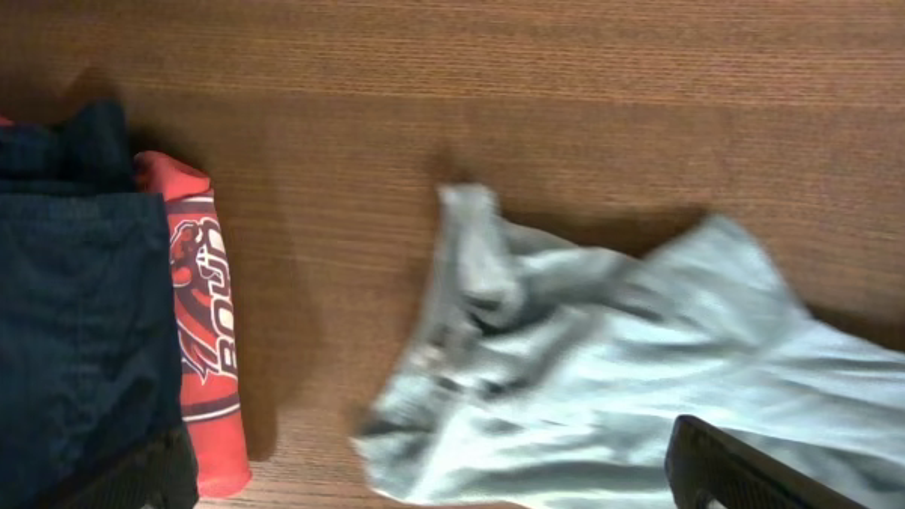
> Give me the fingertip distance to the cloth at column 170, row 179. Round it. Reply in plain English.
The cloth at column 170, row 179 sits 24 centimeters from the gripper's fingertips.
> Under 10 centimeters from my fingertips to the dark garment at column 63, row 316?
no
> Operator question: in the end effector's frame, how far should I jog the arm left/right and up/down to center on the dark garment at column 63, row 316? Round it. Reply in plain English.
The sideways and vertical offset from the gripper's axis to the dark garment at column 63, row 316 is 19 centimeters left and 6 centimeters down.
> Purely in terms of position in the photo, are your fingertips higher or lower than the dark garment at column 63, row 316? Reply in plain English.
The fingertips are lower in the photo.
